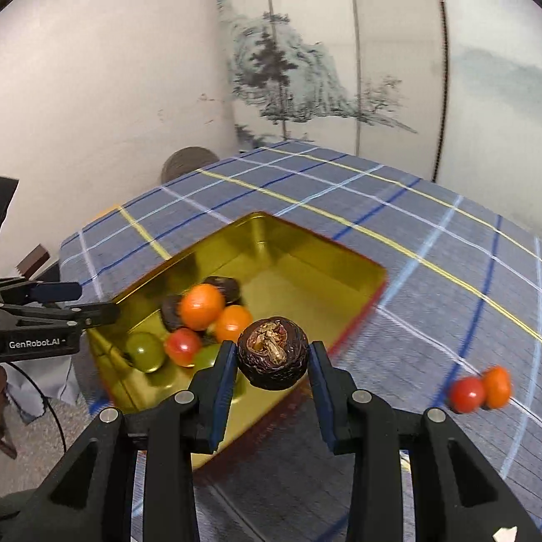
(1) Tell me how wide the dark brown fruit at pixel (272, 345) is. Answer in a sentence.
Solution: Side to side, the width of the dark brown fruit at pixel (272, 345) is about 31 millimeters.
(2) Please tell me whether the gold tin tray at pixel (292, 273) or the small orange at pixel (200, 307) is farther from the camera. Answer in a sentence.
Solution: Out of the gold tin tray at pixel (292, 273) and the small orange at pixel (200, 307), the one further from the camera is the gold tin tray.
(3) Give the depth of the red tomato at pixel (184, 343) relative to the camera. Answer in a sentence.
Solution: In camera coordinates, the red tomato at pixel (184, 343) has a depth of 200 millimeters.
